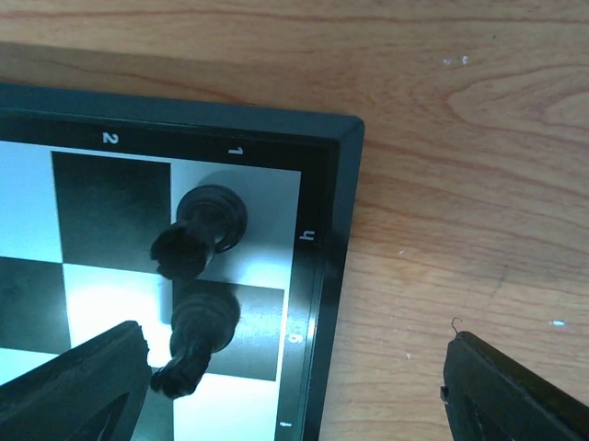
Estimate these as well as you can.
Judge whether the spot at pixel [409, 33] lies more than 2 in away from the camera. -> Yes.
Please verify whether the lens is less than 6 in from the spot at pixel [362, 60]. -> Yes.
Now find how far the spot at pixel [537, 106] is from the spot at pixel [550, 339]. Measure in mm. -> Approximately 76 mm.
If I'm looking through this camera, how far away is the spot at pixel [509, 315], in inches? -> Approximately 4.5 in.
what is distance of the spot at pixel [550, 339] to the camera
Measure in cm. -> Approximately 11.7 cm.
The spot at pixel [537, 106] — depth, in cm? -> Approximately 9.6 cm.
